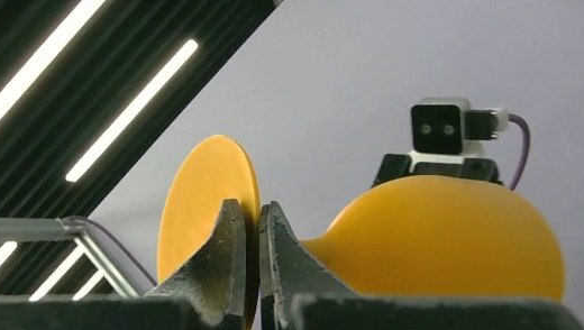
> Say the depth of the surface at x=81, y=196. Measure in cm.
I'd say 311.4 cm.
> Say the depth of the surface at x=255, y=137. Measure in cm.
I'd say 96.7 cm.
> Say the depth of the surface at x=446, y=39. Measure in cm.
I'd say 92.4 cm.
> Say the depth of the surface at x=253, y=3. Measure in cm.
I'd say 313.4 cm.
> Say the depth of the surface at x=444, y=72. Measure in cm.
I'd say 91.8 cm.
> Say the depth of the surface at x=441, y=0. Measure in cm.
I'd say 93.3 cm.
